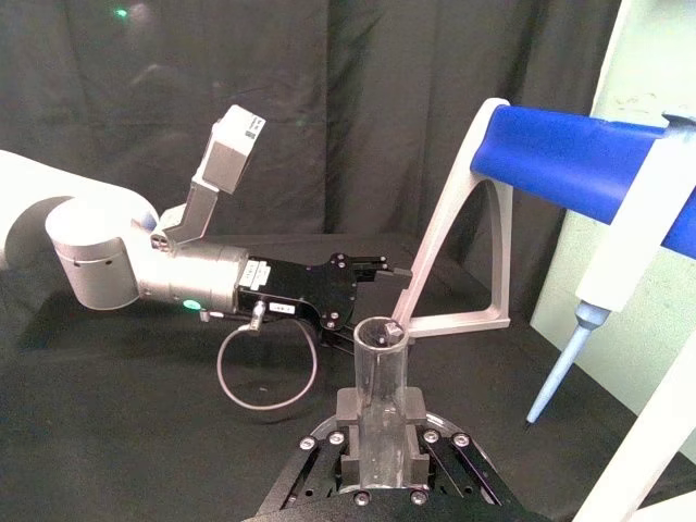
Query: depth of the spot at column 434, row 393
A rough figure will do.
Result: 44 cm
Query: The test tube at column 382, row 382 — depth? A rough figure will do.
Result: 13 cm
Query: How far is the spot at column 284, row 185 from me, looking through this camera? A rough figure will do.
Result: 78 cm
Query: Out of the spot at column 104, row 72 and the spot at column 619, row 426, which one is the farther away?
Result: the spot at column 104, row 72
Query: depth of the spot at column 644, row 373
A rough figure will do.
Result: 73 cm
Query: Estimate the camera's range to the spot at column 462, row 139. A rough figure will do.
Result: 80 cm
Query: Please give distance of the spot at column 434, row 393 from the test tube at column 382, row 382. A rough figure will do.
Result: 34 cm
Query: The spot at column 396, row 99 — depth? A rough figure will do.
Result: 75 cm
